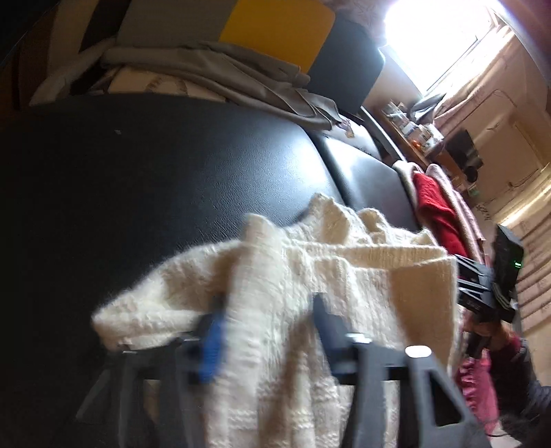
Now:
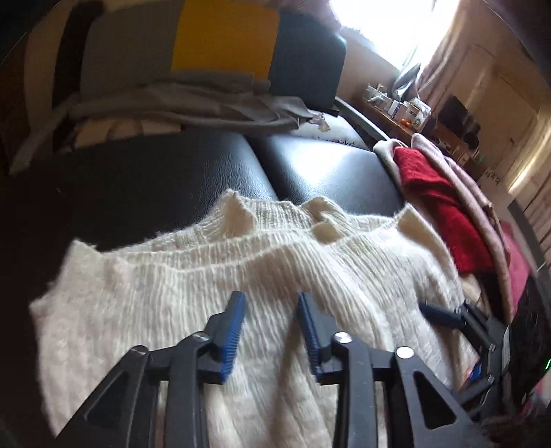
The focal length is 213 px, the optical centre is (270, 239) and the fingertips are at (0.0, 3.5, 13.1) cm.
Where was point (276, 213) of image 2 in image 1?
[348, 218]
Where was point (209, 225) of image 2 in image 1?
[313, 226]
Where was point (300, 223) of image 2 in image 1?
[360, 229]
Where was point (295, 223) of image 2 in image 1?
[358, 229]
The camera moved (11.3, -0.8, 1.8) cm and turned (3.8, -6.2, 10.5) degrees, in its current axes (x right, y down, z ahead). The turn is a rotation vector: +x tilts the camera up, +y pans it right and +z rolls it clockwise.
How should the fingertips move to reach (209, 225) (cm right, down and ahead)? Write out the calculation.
Match in image 1: (313, 226)
Lens distortion: small
With the camera's turn undone = (313, 226) rotated by (-3.8, 6.2, -10.5) degrees = (335, 230)
Shift in x = 335 − 209 = 126 px
Pixels from centre = 335 − 270 = 65 px
Depth = (focal length × move right − pixels from centre × move ahead) / shift = (213 × 11.3 − 65 × 1.8) / 126 = (2406.9 − 117) / 126 = 2289.9 / 126 = 18.2 cm
Right of the camera ≈ -5.4 cm
Down from the camera ≈ -1.2 cm
From the fingertips = (right, down, depth) − fingertips = (-5.4, -1.2, 18.2) − (0.0, 3.5, 13.1) = (-5.4, -4.7, 5.1) cm
If I closed now, would that point be between the fingertips? no
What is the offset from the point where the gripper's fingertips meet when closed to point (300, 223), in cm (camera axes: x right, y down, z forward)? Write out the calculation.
Match in image 1: (360, 229)
Lens distortion: too large to triangulate
Estimated depth ≈ 21.7 cm
Right of the camera = (x − centre x) × depth / focal length = (300 − 270) × 21.7 / 213 = 3.1 cm
Down from the camera = (y − centre y) × depth / focal length = (223 − 239) × 21.7 / 213 = -1.6 cm
From the fingertips = (right, down, depth) − fingertips = (3.1, -1.6, 21.7) − (0.0, 3.5, 13.1) = (3.1, -5.1, 8.6) cm
If I closed now, would that point be between the fingertips? no
